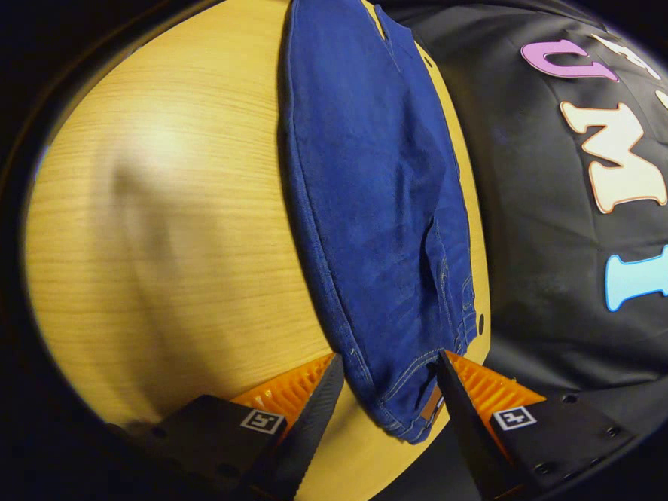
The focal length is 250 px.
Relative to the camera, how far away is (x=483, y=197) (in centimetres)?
53.8

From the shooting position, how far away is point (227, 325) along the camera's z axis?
9.1cm

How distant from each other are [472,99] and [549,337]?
84.0 centimetres

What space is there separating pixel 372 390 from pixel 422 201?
0.21 m

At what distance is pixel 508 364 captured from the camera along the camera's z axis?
516 mm

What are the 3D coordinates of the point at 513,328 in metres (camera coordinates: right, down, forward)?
(0.500, 0.259, 0.506)

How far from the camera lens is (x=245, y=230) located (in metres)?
0.10

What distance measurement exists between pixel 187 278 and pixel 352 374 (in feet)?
0.38

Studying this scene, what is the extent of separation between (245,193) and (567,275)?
26.62 inches

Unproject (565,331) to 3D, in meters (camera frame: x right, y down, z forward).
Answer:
(0.607, 0.258, 0.380)

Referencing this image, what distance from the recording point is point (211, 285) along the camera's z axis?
89 millimetres

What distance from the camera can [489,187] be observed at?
1.699ft

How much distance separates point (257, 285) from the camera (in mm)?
105

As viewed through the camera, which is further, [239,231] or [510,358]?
[510,358]

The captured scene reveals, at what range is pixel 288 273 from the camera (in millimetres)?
118

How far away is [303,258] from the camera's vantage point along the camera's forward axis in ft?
0.41

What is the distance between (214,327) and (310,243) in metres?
0.07

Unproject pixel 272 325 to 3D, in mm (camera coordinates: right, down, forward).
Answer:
(-31, 39, 107)

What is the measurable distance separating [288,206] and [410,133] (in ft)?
0.64

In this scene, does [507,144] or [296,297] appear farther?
[507,144]

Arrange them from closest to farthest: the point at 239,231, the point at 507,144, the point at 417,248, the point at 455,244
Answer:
the point at 239,231
the point at 417,248
the point at 455,244
the point at 507,144

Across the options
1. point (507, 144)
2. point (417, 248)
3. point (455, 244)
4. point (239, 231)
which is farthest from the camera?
point (507, 144)

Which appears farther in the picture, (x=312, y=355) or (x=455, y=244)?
(x=455, y=244)
